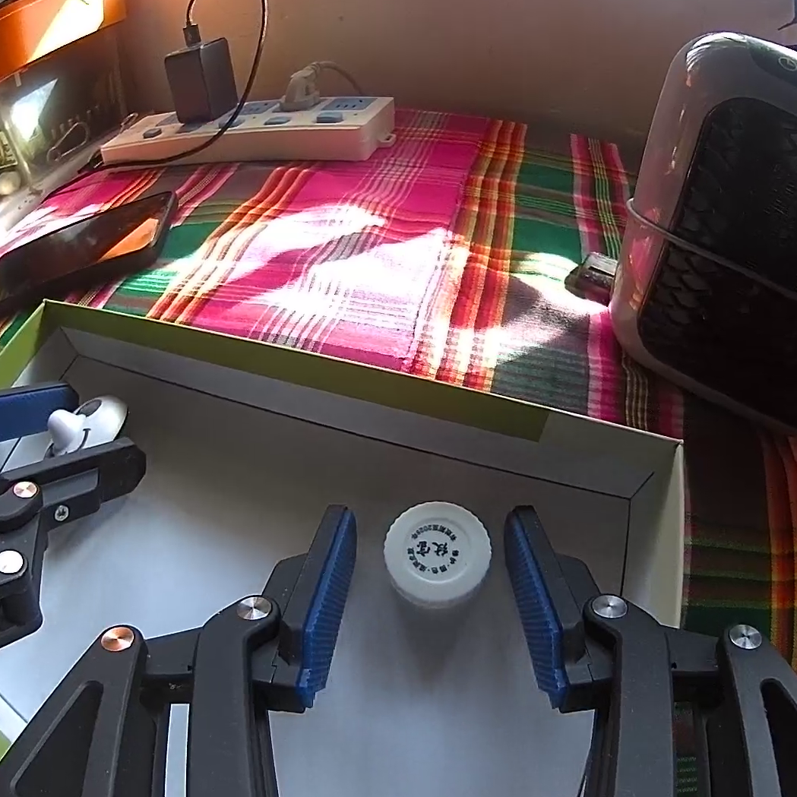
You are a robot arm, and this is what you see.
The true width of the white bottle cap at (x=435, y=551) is 1.0 inches.
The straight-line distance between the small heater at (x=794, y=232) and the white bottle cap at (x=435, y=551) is 5.3 inches.
